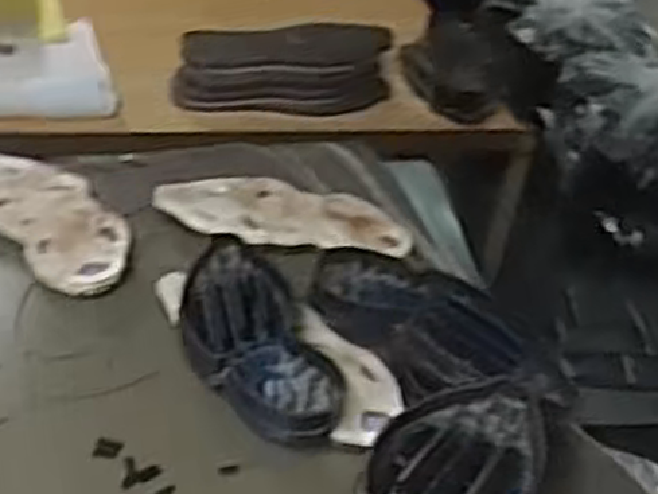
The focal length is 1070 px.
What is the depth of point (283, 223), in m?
1.111
